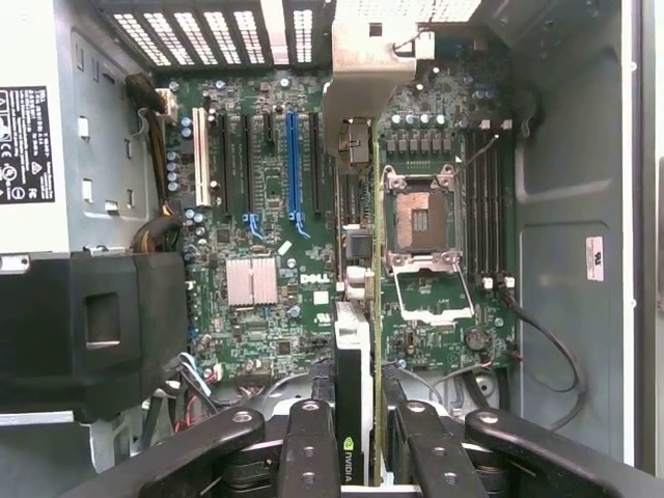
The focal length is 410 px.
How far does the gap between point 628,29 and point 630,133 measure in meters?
0.059

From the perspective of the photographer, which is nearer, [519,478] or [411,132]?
[519,478]

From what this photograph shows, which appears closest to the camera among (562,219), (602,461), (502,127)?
(602,461)

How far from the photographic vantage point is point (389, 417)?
0.370 ft

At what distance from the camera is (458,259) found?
0.381 m

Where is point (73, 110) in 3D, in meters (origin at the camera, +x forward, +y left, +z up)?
(0.242, 0.154, 0.086)

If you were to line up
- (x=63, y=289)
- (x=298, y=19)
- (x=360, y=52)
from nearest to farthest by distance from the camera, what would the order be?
(x=360, y=52) < (x=63, y=289) < (x=298, y=19)

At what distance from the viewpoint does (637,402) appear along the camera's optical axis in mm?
246

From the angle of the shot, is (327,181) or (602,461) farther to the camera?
(327,181)

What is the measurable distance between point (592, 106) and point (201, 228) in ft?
1.060

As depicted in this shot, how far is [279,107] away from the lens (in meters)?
0.371

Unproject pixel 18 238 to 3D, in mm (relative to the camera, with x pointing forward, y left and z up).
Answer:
(226, 175, 9)

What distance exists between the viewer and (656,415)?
0.245 metres

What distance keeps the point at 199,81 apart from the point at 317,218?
0.541 feet

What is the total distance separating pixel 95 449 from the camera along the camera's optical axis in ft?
0.822

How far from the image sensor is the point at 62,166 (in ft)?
0.748

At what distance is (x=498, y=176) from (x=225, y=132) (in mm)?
256

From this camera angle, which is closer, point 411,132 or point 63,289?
point 63,289

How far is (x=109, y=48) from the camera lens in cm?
28.7

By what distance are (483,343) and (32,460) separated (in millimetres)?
361

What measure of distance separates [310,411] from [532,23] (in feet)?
1.062

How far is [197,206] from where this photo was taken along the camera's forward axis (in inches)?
14.38

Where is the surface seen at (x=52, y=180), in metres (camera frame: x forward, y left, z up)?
(0.227, 0.157, 0.042)
